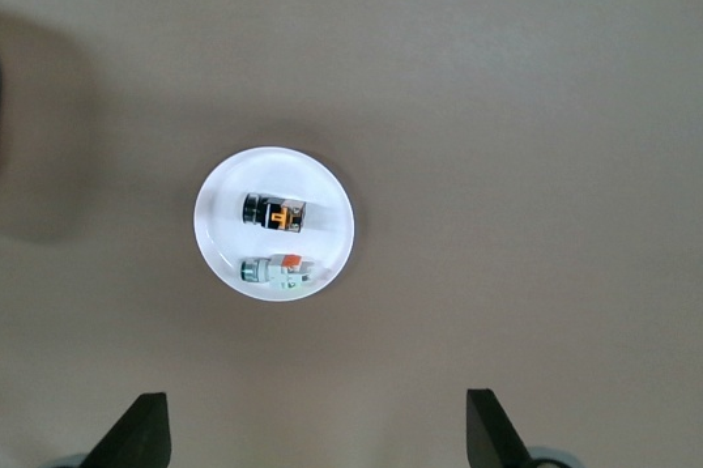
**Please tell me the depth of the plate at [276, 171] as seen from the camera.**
0.571 m.

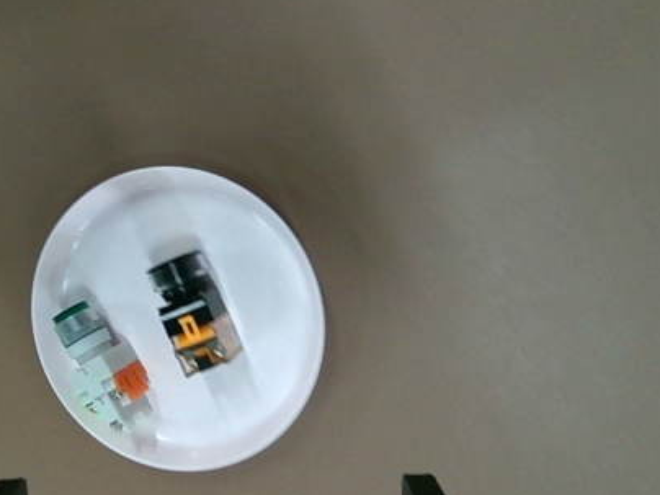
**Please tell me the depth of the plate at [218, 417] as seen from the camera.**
0.388 m.

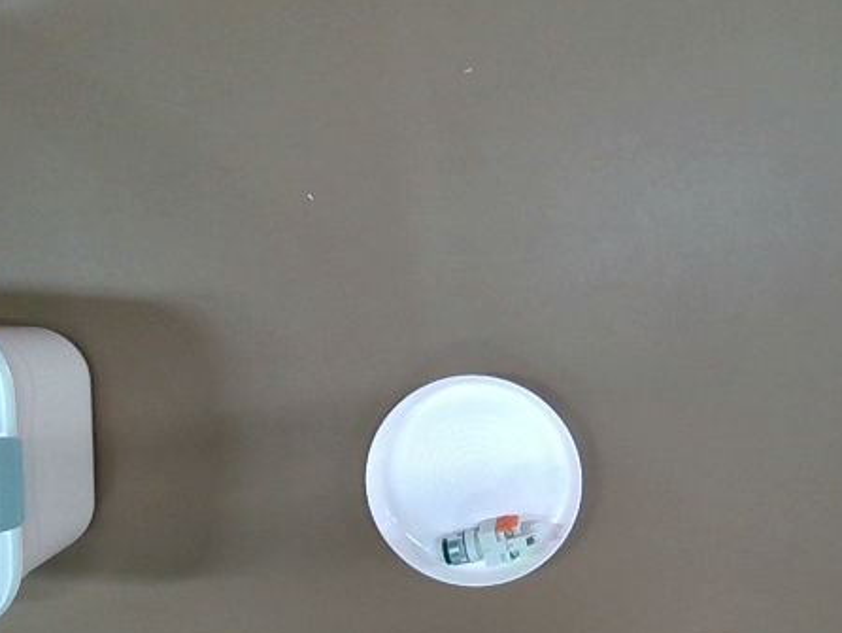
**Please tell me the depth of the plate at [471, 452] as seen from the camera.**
0.630 m.

